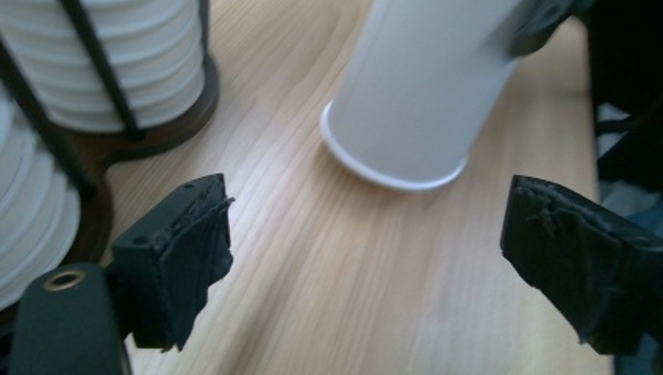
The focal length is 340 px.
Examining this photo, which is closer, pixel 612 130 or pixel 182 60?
pixel 182 60

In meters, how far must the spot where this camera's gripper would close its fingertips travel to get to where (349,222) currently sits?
0.081

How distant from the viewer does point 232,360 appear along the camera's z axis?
144 millimetres

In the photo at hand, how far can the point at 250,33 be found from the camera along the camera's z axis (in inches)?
9.95

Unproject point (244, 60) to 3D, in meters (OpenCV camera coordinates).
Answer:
(-0.060, -0.089, 0.237)

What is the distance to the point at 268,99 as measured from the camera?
22.4 cm

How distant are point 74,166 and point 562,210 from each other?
16.6 cm

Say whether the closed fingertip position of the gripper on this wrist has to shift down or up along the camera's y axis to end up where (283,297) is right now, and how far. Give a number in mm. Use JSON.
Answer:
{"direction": "down", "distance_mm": 47}

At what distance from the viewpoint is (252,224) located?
0.177m

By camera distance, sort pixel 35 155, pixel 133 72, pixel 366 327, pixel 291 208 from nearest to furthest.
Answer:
1. pixel 35 155
2. pixel 133 72
3. pixel 366 327
4. pixel 291 208

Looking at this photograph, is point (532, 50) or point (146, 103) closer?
point (532, 50)

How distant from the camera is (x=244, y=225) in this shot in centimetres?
17.6

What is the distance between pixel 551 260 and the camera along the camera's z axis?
72 millimetres

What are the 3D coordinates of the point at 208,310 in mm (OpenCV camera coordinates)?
(-54, 55, 152)

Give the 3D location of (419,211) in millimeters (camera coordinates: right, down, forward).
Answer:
(56, 15, 209)

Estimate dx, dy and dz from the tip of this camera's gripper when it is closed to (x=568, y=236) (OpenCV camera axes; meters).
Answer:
(0.038, 0.003, -0.044)

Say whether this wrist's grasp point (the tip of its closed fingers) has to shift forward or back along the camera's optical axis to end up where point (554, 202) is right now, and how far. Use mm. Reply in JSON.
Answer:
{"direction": "back", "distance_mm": 41}

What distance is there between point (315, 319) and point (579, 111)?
31.5cm

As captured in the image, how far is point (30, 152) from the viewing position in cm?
11.2

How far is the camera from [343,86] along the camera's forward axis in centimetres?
18.2

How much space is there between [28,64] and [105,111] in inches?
1.20

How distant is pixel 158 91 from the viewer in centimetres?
16.2

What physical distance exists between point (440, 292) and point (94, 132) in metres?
0.197

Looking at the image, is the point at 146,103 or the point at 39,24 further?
the point at 146,103

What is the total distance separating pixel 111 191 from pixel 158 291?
129mm

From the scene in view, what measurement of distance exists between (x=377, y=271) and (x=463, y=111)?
9.2 cm

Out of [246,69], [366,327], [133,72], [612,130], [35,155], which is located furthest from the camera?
[612,130]
